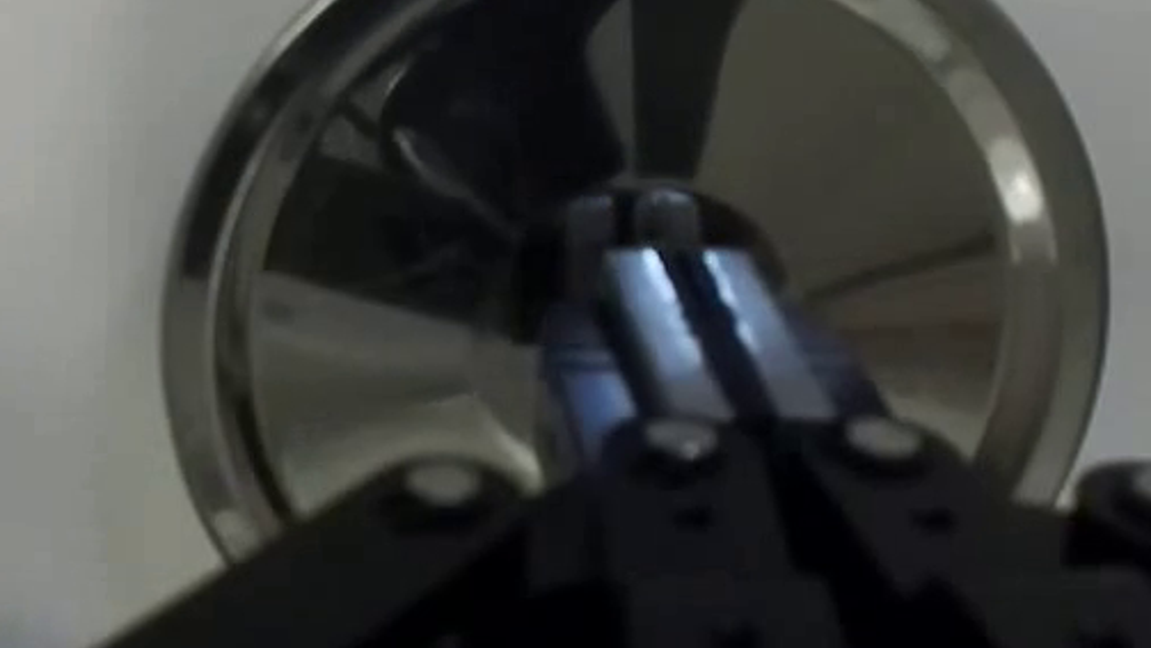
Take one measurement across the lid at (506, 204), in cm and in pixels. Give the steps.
Real size ~ 9.9 cm
Endpoints: (176, 228), (1089, 163)
Size in the image = sqrt((1089 - 176)**2 + (228 - 163)**2) = 915 px
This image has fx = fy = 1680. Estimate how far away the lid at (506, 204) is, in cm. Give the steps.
Distance = focal length * real size / size in the image = 1680 * 9.9 / 915 = 18.2 cm
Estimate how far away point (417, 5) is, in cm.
17.4
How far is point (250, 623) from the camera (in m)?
0.106
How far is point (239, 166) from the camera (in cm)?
17.9
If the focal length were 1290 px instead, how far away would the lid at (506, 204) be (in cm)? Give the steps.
Distance = focal length * real size / size in the image = 1290 * 9.9 / 915 = 14.0 cm
